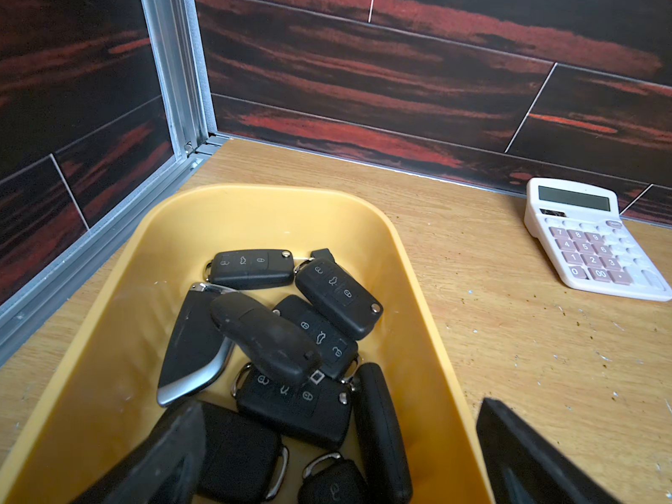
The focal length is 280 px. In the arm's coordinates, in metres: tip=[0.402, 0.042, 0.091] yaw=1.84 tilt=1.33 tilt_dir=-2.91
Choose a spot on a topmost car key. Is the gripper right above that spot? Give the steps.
Topmost car key: at (265, 340)
Spot straight below the gripper: (316, 476)
Gap right in the picture ≈ -0.034 m
Gap up in the picture ≈ 0.053 m
Picture right, in the arm's axes = (cos(yaw), sin(yaw)) = (cos(1.84), sin(1.84)) = (-0.266, 0.964)
Picture up, in the arm's axes = (-sin(yaw), cos(yaw)) = (-0.964, -0.266)
Move = gap right · picture right + gap up · picture up = -0.034 · (-0.266, 0.964) + 0.053 · (-0.964, -0.266) = (-0.042, -0.047) m
New position = tip + move = (0.402, 0.042) + (-0.042, -0.047) = (0.360, -0.005) m
Distance to move = √((-0.042)² + (-0.047)²) = 0.063 m
Lined up (within 0.02 m)? 0.063 ≥ 0.02, so no
